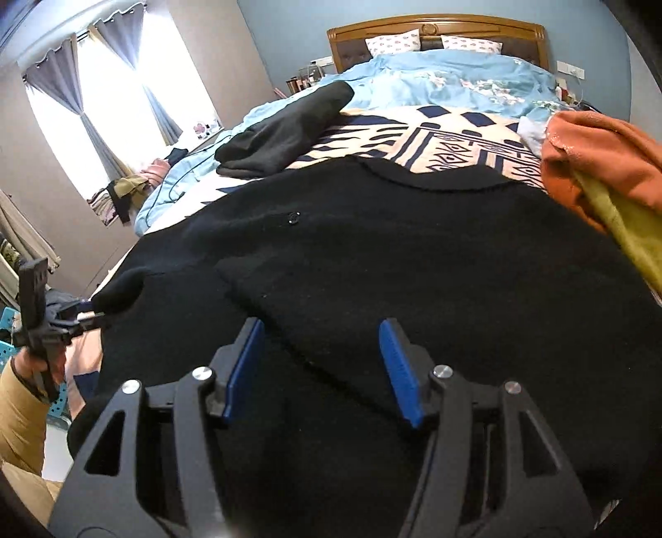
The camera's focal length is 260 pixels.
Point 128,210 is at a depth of 156.8 centimeters.
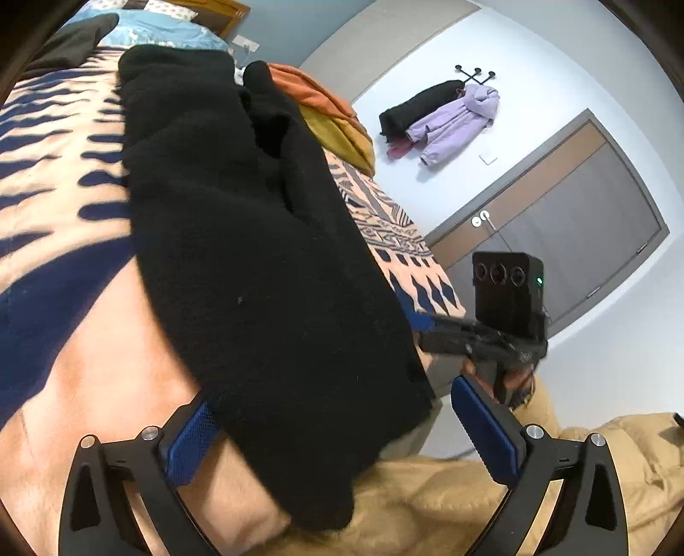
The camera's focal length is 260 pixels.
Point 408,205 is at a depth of 160.1 centimeters.
